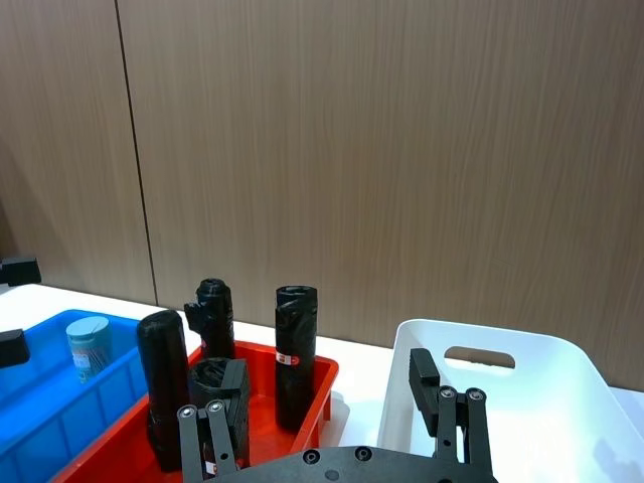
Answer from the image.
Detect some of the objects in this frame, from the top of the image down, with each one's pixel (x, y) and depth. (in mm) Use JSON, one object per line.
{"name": "black plastic bag roll", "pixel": [296, 306], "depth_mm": 415}
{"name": "black plastic bag roll", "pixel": [210, 316], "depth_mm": 443}
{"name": "light blue canister", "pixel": [89, 338], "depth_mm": 493}
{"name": "black plastic bag roll", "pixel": [162, 352], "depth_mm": 358}
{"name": "black plastic bag roll", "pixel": [225, 379], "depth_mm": 130}
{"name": "blue plastic bin", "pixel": [47, 417], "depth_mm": 374}
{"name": "white plastic bin", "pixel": [552, 417], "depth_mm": 435}
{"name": "red plastic bin", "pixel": [123, 454], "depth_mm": 365}

